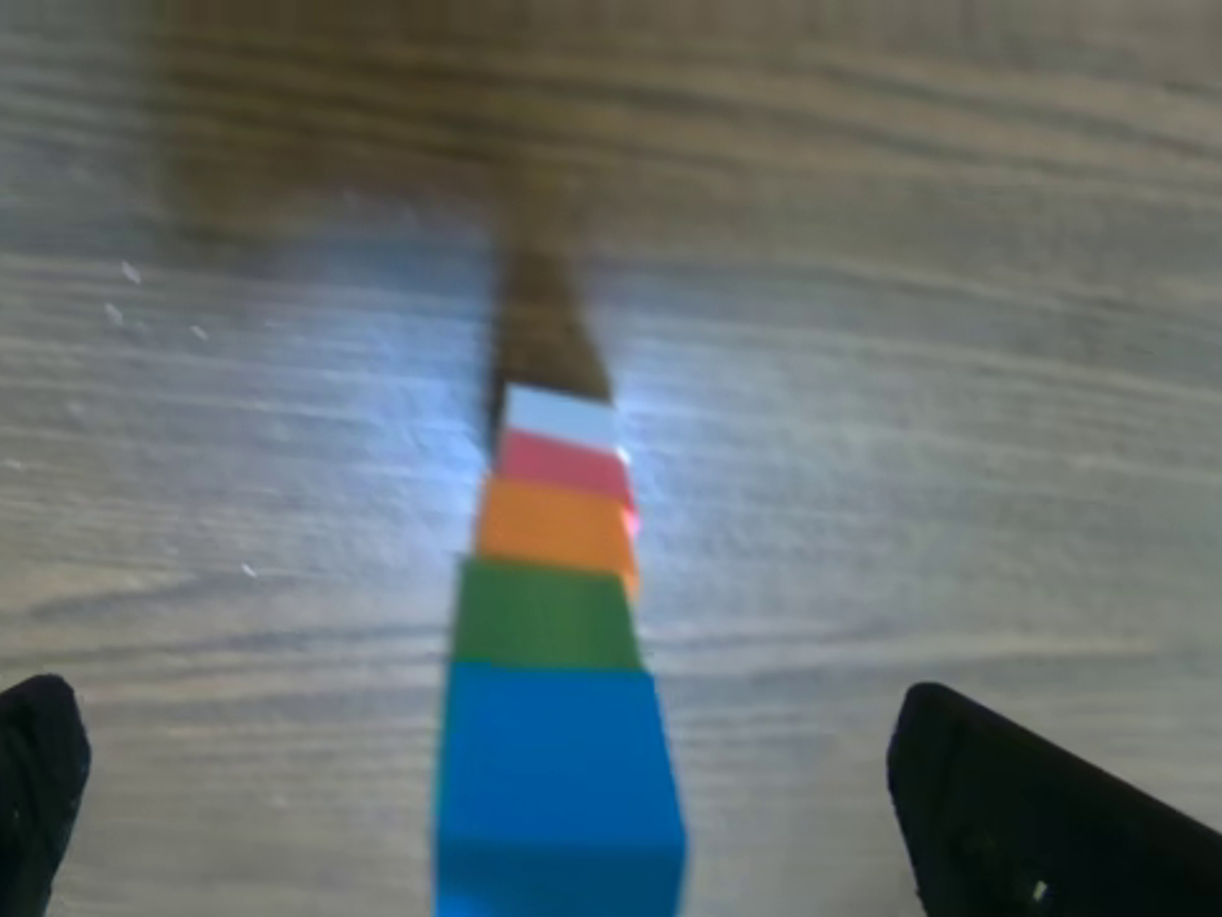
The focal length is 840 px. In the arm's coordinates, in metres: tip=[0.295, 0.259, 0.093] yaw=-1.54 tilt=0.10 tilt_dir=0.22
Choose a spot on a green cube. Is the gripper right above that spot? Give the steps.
Green cube: at (548, 615)
Going straight down, the gripper lands at: (492, 682)
Offset right in the picture ≈ 0.008 m
Offset up in the picture ≈ 0.000 m
Picture right, in the arm's axes = (cos(yaw), sin(yaw)) = (cos(-1.54), sin(-1.54)) = (0.031, -1.000)
Picture up, in the arm's axes = (-sin(yaw), cos(yaw)) = (1.000, 0.031)
Move = offset right * picture right + offset up * picture up = 0.008 * (0.031, -1.000) + 0.000 * (1.000, 0.031) = (0.000, -0.008) m
Target = tip + move = (0.295, 0.259) + (0.000, -0.008) = (0.295, 0.251) m
Distance to move = sqrt(0.000^2 + (-0.008)^2) = 0.008 m
Lined up (within 0.02 m)? 0.008 < 0.02, so yes
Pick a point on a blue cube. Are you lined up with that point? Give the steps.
Blue cube: at (558, 762)
Going straight down, the gripper lands at: (492, 682)
Offset right in the picture ≈ 0.008 m
Offset up in the picture ≈ -0.004 m
Picture right, in the arm's axes = (cos(yaw), sin(yaw)) = (cos(-1.54), sin(-1.54)) = (0.031, -1.000)
Picture up, in the arm's axes = (-sin(yaw), cos(yaw)) = (1.000, 0.031)
Move = offset right * picture right + offset up * picture up = 0.008 * (0.031, -1.000) + (-0.004) * (1.000, 0.031) = (-0.004, -0.008) m
Target = tip + move = (0.295, 0.259) + (-0.004, -0.008) = (0.291, 0.251) m
Distance to move = sqrt((-0.004)^2 + (-0.008)^2) = 0.009 m
Lined up (within 0.02 m)? 0.009 < 0.02, so yes
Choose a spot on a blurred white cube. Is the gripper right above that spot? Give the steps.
Blurred white cube: at (558, 411)
Going straight down, the gripper lands at: (492, 682)
Offset right in the picture ≈ 0.012 m
Offset up in the picture ≈ 0.006 m
Picture right, in the arm's axes = (cos(yaw), sin(yaw)) = (cos(-1.54), sin(-1.54)) = (0.031, -1.000)
Picture up, in the arm's axes = (-sin(yaw), cos(yaw)) = (1.000, 0.031)
Move = offset right * picture right + offset up * picture up = 0.012 * (0.031, -1.000) + 0.006 * (1.000, 0.031) = (0.006, -0.012) m
Target = tip + move = (0.295, 0.259) + (0.006, -0.012) = (0.301, 0.247) m
Distance to move = sqrt(0.006^2 + (-0.012)^2) = 0.013 m
Lined up (within 0.02 m)? 0.013 < 0.02, so yes
